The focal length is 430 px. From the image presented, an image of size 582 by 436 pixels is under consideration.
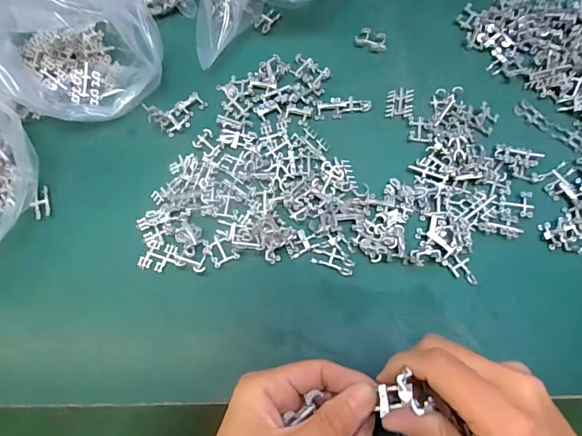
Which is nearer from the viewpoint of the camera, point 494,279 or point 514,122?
point 494,279

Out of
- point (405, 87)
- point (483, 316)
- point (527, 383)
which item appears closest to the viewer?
point (527, 383)

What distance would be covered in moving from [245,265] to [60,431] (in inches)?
35.93

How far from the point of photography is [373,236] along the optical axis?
13.36 inches

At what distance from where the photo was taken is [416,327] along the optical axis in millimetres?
321

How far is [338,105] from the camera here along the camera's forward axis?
39.8 centimetres

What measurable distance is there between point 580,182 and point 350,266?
20.5 cm

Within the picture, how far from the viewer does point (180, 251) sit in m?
0.348

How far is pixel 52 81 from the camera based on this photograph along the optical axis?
1.319 ft

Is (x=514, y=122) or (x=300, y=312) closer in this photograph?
(x=300, y=312)

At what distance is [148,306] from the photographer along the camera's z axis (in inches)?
13.10

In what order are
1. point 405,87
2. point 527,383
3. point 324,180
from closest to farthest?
point 527,383 → point 324,180 → point 405,87

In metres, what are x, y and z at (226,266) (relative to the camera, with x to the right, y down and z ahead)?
(-0.052, 0.039, 0.344)

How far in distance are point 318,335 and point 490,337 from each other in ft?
0.418

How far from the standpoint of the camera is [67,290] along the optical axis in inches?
13.60

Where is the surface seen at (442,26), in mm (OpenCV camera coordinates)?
(154, -195, 432)

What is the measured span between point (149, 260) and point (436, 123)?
0.907 ft

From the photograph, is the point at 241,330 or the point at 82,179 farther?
the point at 82,179

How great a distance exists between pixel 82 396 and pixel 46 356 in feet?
0.146

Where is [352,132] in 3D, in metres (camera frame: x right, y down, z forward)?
(0.056, -0.079, 0.390)

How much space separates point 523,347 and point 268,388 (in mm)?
203

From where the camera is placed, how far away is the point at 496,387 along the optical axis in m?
0.191

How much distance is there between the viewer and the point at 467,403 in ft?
0.619
